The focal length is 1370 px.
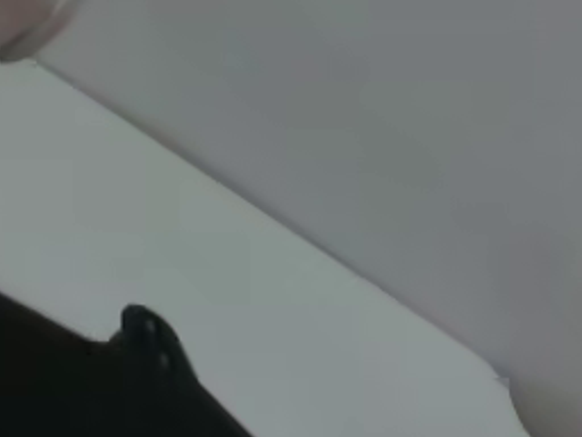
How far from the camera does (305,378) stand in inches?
23.30

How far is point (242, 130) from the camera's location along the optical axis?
66.6cm

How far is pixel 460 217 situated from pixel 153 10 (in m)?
0.206

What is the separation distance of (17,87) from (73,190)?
0.107m

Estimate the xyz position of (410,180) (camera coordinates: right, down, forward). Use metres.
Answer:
(0.051, -0.016, 0.585)

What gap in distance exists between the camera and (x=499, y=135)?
1.744ft

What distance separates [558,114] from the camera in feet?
1.649

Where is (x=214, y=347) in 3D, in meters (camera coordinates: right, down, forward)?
(-0.033, 0.056, 0.607)

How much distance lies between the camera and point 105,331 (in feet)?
2.021

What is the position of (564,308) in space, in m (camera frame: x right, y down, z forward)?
(0.109, 0.036, 0.544)

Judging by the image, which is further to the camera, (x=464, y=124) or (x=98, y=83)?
(x=98, y=83)

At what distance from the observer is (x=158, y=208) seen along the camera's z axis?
27.15 inches

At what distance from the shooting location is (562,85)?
49.5cm

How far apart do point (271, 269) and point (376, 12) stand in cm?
14.9

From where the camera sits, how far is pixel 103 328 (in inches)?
24.31

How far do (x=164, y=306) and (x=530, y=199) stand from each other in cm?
18.5

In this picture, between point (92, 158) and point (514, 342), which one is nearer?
point (514, 342)

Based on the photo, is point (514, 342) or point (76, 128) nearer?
point (514, 342)

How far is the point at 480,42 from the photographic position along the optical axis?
519mm

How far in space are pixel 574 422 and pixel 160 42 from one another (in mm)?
279

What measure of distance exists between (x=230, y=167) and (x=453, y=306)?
150 millimetres
